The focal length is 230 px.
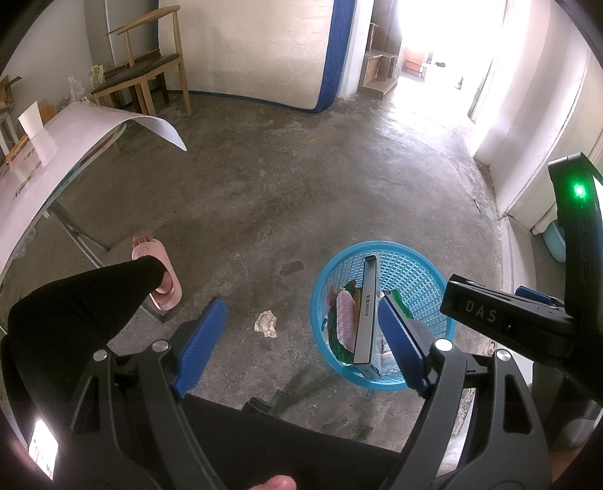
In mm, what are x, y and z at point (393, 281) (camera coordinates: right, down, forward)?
(183, 76, 435)

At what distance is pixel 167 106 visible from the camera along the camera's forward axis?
1318mm

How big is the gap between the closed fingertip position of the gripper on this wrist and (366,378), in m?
0.187

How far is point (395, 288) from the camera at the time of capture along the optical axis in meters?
0.436

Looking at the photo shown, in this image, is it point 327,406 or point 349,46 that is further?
point 349,46

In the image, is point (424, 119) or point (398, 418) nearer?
point (398, 418)

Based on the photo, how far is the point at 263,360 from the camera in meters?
0.470

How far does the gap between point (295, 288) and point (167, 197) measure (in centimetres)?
59.5

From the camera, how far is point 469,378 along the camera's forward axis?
58 millimetres

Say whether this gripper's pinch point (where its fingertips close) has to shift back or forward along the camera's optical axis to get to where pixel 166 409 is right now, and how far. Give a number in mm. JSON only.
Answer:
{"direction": "back", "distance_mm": 84}

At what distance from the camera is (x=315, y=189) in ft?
2.599

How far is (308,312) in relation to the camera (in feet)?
1.779

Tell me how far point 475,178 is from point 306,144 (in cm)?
91.8

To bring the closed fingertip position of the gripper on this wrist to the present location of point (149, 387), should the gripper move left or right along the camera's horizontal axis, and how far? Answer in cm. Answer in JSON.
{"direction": "left", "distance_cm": 5.0}

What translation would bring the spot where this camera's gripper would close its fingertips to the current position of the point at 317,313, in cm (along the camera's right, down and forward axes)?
(2.1, 5.9, 17.1)

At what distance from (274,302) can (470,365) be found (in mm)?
517

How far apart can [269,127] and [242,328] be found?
3.117ft

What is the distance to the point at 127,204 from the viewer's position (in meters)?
0.739

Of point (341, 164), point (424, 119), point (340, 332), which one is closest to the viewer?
point (340, 332)

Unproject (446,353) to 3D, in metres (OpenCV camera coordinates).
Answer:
(0.053, 0.041, 0.066)

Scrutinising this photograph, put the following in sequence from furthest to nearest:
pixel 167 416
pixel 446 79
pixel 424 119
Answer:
pixel 446 79
pixel 424 119
pixel 167 416

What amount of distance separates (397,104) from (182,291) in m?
1.804

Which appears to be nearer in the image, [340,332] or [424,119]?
[340,332]

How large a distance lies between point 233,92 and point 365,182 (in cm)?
112.9

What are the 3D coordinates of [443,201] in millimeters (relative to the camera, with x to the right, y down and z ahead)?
(578, -172, 810)

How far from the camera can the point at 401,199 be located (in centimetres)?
79.4

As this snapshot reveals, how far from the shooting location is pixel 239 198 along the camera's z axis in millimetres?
752
